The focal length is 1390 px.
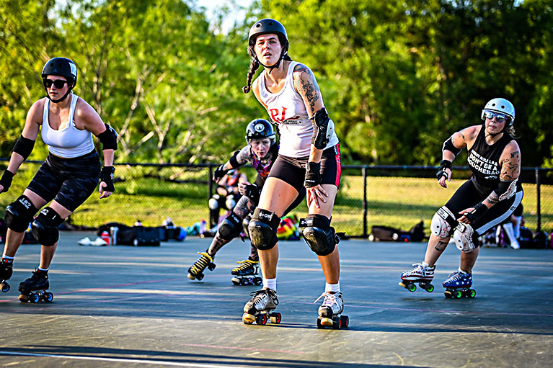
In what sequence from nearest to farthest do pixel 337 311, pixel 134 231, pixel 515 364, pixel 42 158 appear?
pixel 515 364 → pixel 337 311 → pixel 134 231 → pixel 42 158

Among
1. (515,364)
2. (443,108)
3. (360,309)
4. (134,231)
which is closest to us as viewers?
(515,364)

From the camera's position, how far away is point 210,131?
40.6 m

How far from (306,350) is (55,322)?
7.02 feet

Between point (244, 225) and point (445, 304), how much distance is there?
316 centimetres

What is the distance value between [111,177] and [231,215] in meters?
2.77

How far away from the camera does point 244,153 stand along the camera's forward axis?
13.4 meters

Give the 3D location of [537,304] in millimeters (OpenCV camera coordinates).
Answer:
(2058, 949, 10989)

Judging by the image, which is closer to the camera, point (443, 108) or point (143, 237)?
point (143, 237)

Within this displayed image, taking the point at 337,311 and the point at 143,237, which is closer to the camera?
the point at 337,311

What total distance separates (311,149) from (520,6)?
68801 millimetres

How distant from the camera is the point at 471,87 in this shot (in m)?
72.9

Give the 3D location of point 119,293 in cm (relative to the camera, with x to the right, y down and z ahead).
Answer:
(-132, 92, 1168)

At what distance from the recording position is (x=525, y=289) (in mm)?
13068

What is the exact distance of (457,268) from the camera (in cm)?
1704

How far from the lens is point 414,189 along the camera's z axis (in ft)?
192

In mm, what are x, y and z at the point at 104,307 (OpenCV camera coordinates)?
(-1243, 894, 10047)

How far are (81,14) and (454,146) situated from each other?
1048 inches

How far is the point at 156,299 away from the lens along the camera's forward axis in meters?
11.1

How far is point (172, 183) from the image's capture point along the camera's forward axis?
125ft

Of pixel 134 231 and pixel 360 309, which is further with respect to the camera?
pixel 134 231

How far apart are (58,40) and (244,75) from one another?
569 cm

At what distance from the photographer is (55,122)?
10895mm
